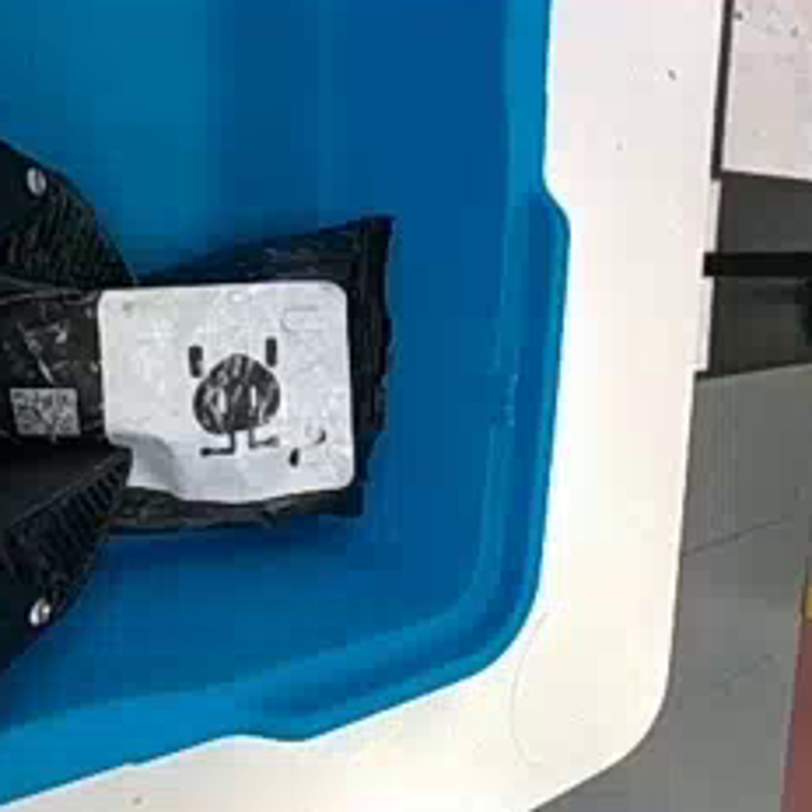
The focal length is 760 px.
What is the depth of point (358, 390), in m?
0.210
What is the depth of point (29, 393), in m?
0.166
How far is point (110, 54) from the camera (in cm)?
20.0
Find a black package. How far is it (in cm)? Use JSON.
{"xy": [187, 369], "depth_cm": 18.0}
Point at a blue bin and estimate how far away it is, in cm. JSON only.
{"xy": [250, 113], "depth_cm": 22.3}
